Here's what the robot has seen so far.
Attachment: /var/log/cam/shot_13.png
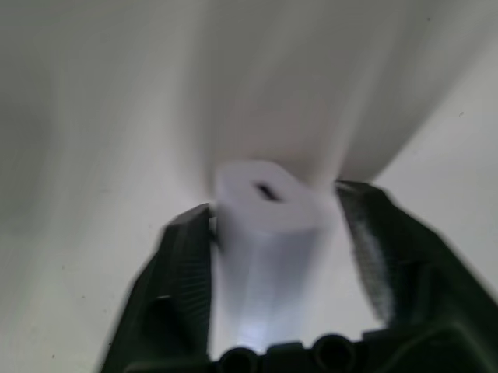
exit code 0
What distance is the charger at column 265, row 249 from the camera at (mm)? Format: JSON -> {"value_mm": 76}
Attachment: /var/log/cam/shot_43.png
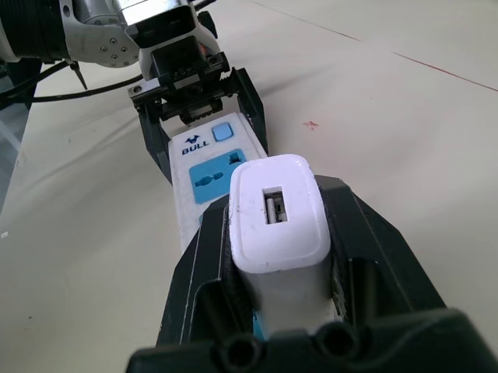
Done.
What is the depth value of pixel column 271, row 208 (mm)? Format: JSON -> {"value_mm": 77}
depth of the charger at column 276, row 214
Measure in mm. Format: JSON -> {"value_mm": 76}
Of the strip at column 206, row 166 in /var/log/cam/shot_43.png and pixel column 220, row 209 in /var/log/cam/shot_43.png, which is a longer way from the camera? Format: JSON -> {"value": "strip at column 206, row 166 in /var/log/cam/shot_43.png"}
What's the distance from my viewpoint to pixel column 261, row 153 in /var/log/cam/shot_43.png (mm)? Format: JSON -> {"value_mm": 181}
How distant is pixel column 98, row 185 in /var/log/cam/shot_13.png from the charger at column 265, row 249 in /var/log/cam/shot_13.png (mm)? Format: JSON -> {"value_mm": 61}
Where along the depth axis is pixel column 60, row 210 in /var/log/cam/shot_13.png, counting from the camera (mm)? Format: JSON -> {"value_mm": 107}
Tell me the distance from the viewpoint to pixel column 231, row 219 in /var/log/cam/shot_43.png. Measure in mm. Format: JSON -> {"value_mm": 75}
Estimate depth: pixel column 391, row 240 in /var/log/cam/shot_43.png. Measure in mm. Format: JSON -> {"value_mm": 63}
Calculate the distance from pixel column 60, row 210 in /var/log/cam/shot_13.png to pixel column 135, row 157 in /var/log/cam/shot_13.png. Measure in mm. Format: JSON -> {"value_mm": 36}
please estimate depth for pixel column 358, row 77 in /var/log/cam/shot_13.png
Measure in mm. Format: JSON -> {"value_mm": 85}
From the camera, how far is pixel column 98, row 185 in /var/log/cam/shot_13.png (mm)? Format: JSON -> {"value_mm": 102}
